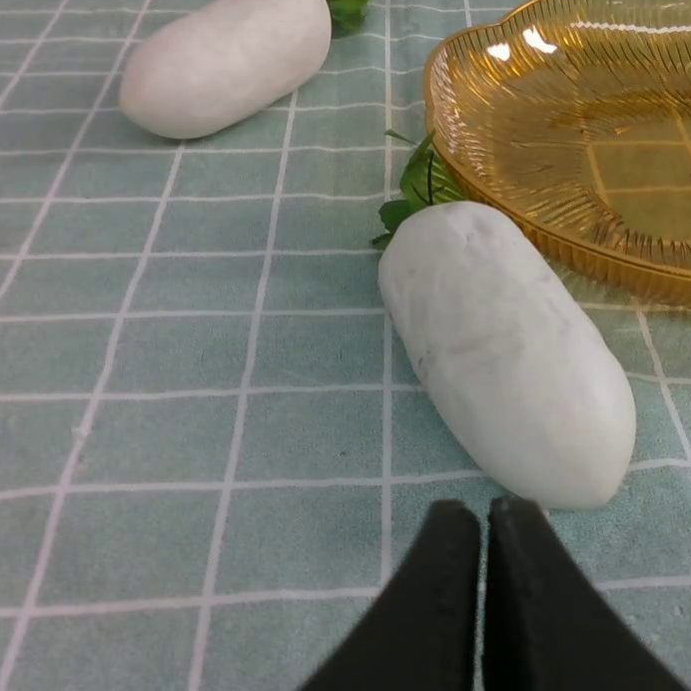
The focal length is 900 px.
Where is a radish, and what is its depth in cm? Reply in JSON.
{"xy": [517, 369], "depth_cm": 24.7}
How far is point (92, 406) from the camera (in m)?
0.293
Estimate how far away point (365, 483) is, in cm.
27.1
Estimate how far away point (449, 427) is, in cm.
26.8
